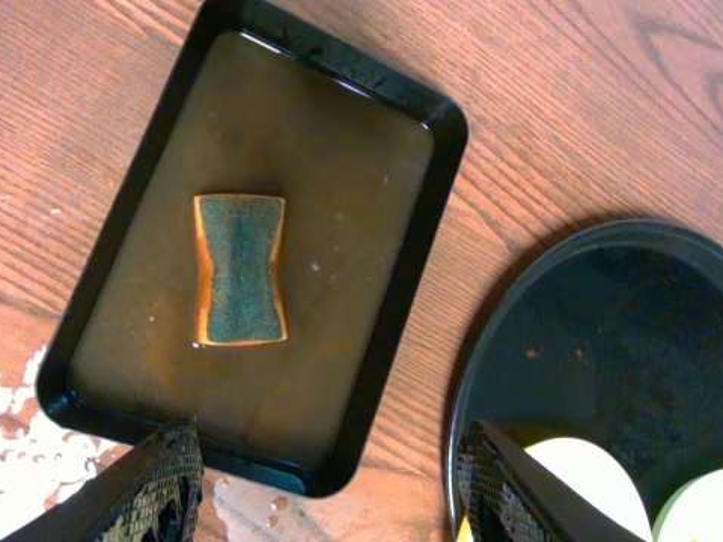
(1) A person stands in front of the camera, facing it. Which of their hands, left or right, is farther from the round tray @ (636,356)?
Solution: Right
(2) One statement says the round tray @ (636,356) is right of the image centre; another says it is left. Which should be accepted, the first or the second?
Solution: The first
